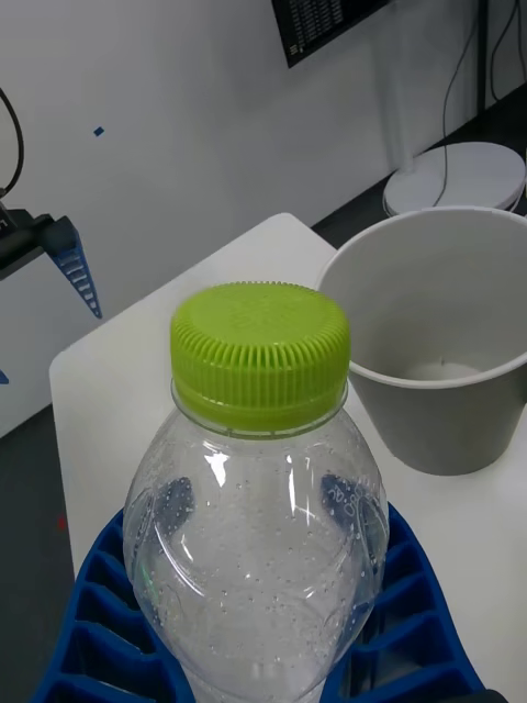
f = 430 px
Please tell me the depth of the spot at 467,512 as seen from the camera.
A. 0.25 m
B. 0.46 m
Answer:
B.
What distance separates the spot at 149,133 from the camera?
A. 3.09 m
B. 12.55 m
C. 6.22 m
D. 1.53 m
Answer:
D.
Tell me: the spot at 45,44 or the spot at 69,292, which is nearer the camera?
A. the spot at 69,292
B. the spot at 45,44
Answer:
B.
